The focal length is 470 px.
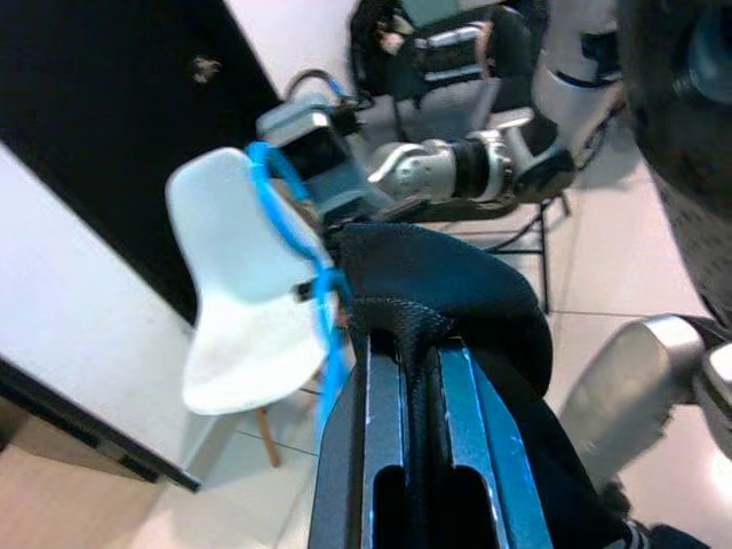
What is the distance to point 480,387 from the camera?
0.08 meters

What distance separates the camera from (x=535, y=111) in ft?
1.33

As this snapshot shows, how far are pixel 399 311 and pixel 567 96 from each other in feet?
1.13

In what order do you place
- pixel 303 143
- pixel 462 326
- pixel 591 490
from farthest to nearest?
pixel 303 143 > pixel 591 490 > pixel 462 326

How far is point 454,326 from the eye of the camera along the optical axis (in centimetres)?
9.0

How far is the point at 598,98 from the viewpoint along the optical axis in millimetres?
358

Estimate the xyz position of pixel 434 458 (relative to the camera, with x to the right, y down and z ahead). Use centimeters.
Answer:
(1.0, 2.9, 7.2)

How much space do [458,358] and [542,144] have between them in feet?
1.26

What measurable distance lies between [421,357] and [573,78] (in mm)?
341

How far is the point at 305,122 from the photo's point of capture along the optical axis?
0.977 ft

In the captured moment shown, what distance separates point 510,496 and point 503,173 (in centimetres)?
42.2

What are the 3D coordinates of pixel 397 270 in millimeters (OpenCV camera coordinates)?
(6, 0, 93)

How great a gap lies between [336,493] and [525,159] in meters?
0.42

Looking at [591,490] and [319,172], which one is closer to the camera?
[591,490]

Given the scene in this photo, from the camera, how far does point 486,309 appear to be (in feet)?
0.31

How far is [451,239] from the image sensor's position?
10.1cm

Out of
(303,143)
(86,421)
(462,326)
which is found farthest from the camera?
(86,421)

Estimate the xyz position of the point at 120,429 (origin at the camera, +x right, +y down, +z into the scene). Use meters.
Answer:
(-0.568, 0.367, 1.075)

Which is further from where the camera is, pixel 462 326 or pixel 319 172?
pixel 319 172

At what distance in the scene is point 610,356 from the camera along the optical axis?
459mm

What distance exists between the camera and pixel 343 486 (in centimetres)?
6.6

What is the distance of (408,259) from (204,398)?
3.415 feet
